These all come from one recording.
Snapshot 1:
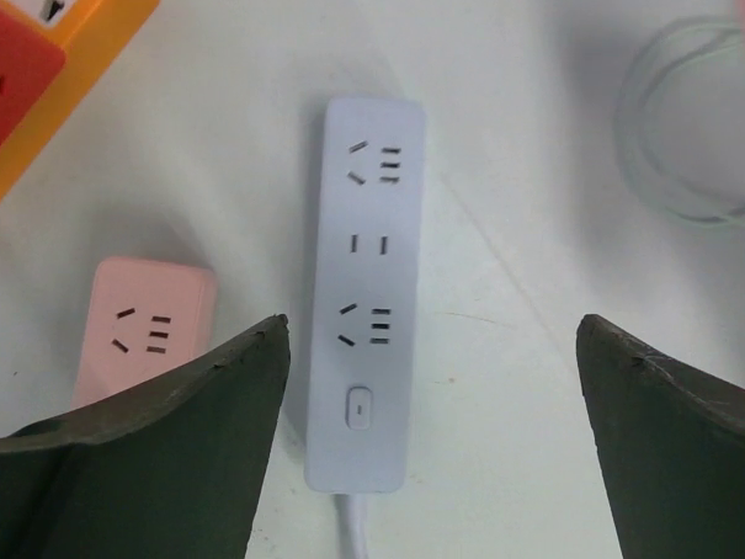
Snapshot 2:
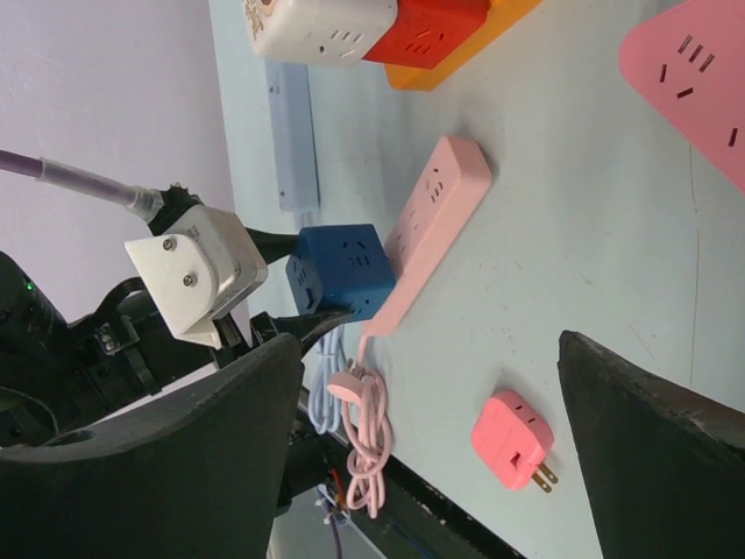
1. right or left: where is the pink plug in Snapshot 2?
right
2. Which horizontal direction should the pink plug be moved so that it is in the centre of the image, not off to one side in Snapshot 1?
right
